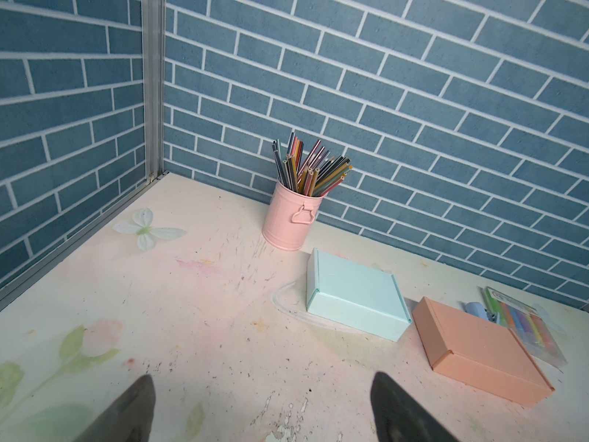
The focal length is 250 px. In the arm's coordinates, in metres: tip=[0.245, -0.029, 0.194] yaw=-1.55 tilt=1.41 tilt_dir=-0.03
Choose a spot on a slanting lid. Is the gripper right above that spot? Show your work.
Slanting lid: pixel (364, 286)
Going straight down, the gripper lands: below the image
Gap right in the image ≈ 0.221 m
Gap up in the image ≈ 0.236 m
Image right, in the arm's axes = (cos(yaw), sin(yaw)) = (cos(-1.55), sin(-1.55)) = (0.021, -1.000)
Image up, in the arm's axes = (-sin(yaw), cos(yaw)) = (1.000, 0.021)
Move = gap right × image right + gap up × image up = 0.221 × (0.021, -1.000) + 0.236 × (1.000, 0.021) = (0.241, -0.216) m
New position = tip + move = (0.245, -0.029) + (0.241, -0.216) = (0.486, -0.245) m
Length of the move = √(0.241² + (-0.216)²) = 0.324 m
Lined up (within 0.02 m)? 0.324 ≥ 0.02, so no
